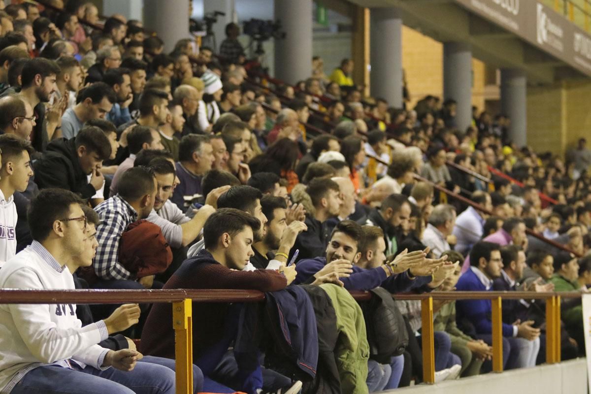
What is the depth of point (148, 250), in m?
9.049
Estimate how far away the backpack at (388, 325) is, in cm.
923.4
